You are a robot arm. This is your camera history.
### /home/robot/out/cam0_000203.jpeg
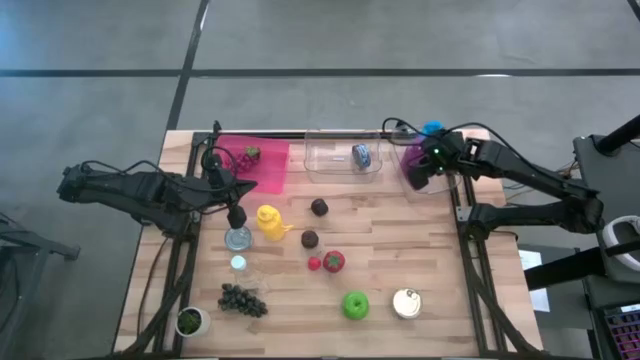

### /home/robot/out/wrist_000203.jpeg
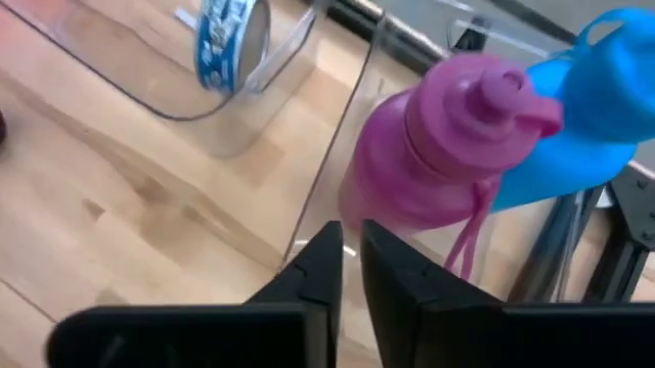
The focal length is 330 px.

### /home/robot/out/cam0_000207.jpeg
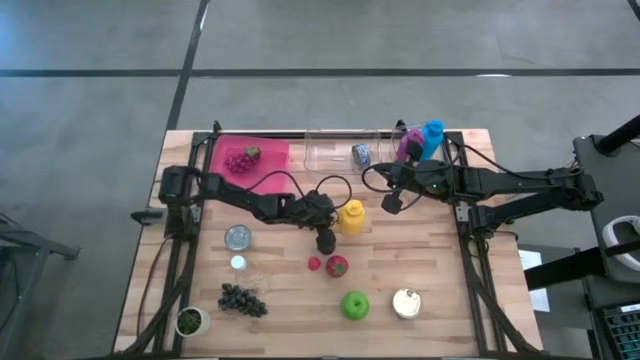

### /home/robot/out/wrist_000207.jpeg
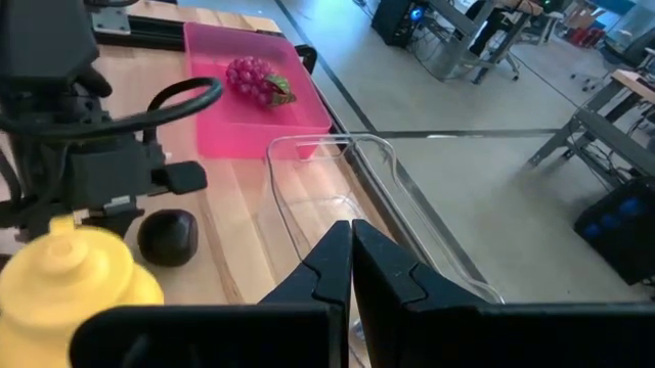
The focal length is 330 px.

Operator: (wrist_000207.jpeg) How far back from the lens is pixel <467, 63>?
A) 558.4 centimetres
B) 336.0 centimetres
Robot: B)
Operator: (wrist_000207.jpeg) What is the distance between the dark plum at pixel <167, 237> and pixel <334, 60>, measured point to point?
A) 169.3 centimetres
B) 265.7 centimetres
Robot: B)
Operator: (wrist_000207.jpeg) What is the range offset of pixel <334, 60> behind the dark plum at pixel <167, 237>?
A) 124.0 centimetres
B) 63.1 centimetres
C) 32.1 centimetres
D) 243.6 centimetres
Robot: D)
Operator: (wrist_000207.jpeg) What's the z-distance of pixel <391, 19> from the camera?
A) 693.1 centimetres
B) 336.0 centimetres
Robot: B)
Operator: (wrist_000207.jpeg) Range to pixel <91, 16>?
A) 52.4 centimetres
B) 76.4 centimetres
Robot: A)
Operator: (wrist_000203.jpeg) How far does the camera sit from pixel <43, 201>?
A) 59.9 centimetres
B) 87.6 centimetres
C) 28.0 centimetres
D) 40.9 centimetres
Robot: C)
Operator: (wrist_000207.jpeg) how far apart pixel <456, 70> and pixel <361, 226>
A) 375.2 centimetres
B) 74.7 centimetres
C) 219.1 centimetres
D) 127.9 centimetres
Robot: A)
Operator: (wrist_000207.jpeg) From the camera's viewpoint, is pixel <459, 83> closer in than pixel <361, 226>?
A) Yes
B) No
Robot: B)
